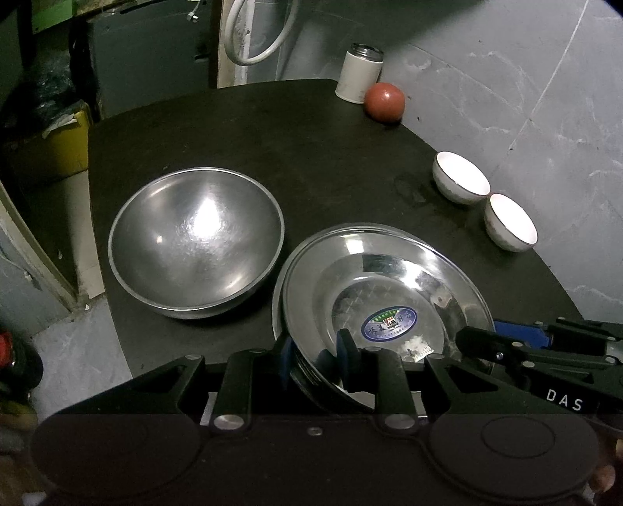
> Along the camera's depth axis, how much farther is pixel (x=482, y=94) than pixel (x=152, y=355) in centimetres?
13.2cm
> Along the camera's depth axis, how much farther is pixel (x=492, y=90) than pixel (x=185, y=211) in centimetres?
7.5cm
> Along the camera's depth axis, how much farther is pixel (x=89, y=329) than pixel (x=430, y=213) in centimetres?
54.5cm
